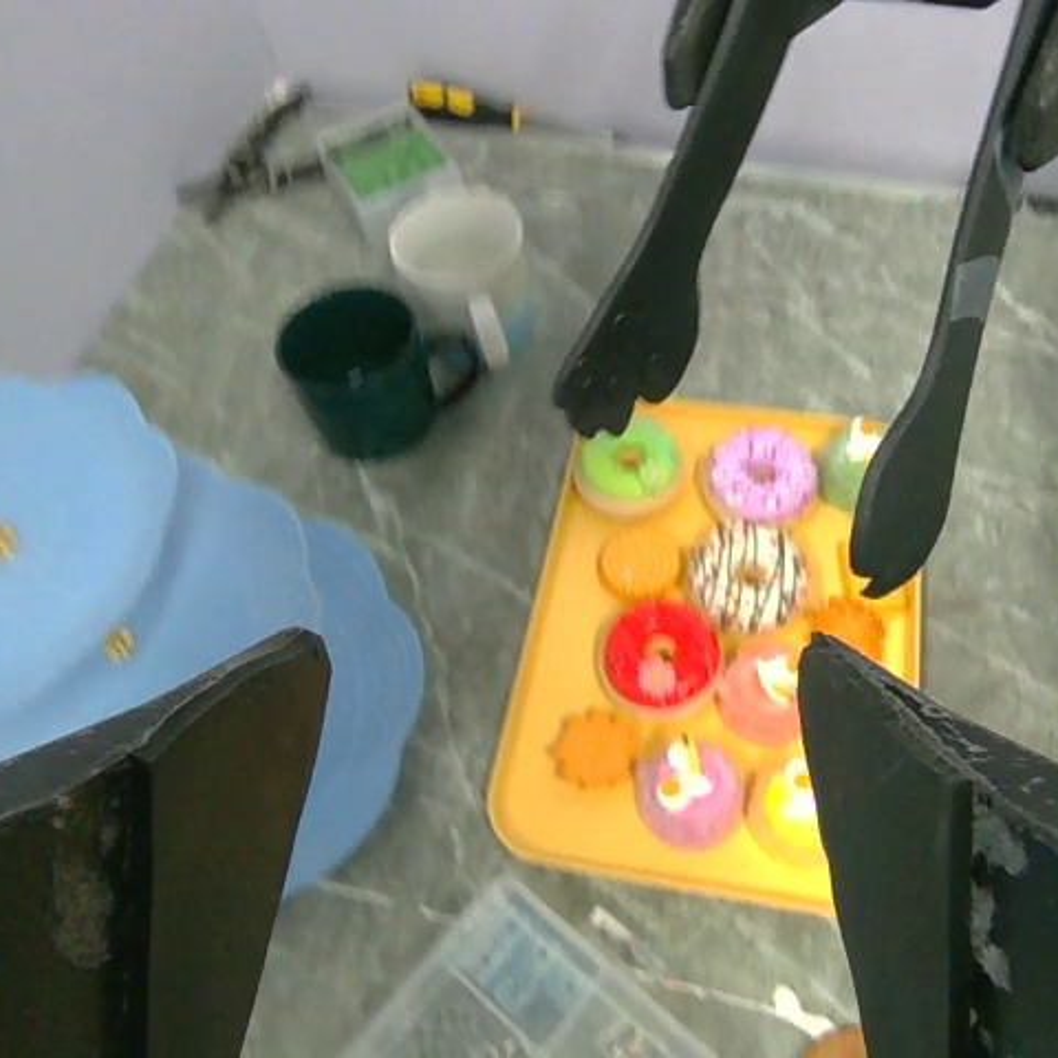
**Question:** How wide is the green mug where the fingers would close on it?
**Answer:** ~10.9 centimeters

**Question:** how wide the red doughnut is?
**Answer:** ~6.6 centimeters

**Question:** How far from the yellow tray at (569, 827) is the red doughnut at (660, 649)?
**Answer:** ~10.7 centimeters

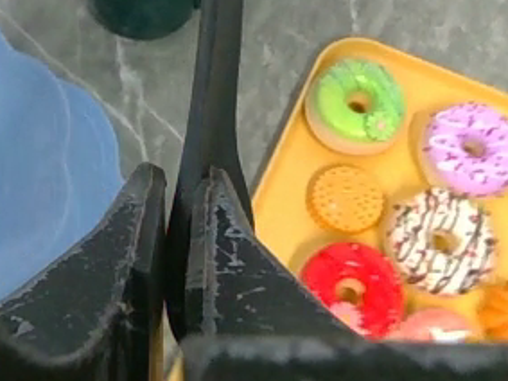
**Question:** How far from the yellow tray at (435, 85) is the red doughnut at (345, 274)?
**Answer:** ~17.1 centimeters

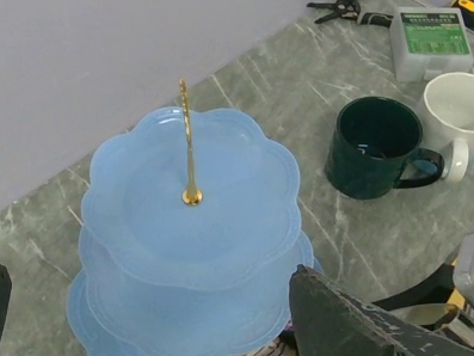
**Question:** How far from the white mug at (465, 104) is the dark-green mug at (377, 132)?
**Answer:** ~10.2 centimeters

